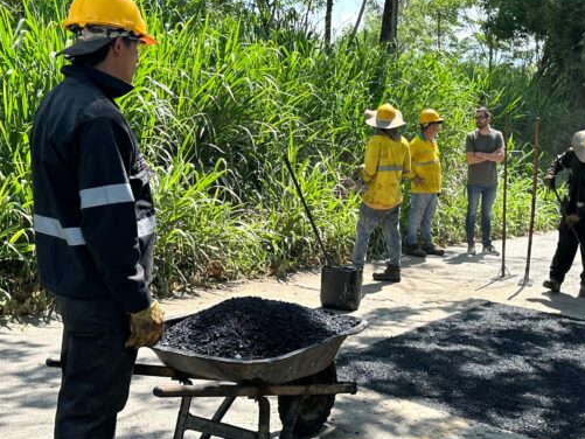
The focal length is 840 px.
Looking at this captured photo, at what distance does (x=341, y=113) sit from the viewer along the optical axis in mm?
11289

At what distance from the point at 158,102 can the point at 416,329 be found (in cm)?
360

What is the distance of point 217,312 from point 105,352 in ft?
4.04

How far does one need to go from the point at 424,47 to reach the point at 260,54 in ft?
23.9

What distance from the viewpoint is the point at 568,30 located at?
775 inches

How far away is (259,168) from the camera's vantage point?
9656 mm

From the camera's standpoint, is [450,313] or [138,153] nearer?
[138,153]

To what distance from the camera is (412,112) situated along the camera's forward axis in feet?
43.4

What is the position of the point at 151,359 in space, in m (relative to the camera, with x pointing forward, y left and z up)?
(6.14, 0.98, -0.98)

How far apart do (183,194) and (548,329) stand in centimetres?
365

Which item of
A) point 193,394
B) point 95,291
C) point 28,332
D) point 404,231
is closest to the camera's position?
point 95,291

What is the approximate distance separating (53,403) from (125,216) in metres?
2.35

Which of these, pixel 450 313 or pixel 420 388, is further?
pixel 450 313

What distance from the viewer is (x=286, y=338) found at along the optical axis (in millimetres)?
4175

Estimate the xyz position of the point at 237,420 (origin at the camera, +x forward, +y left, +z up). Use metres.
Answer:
(4.86, 0.30, -1.14)

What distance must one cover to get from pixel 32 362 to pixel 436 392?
2660mm

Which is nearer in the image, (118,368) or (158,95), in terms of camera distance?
(118,368)

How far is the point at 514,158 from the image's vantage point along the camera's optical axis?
15.5m

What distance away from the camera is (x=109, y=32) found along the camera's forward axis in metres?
3.38

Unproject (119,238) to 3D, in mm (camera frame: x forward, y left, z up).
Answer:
(3125, 609, -68)

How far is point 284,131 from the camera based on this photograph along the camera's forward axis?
33.1ft

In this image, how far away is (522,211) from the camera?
1396 centimetres

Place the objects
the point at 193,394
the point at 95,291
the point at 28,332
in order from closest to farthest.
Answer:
the point at 95,291 → the point at 193,394 → the point at 28,332
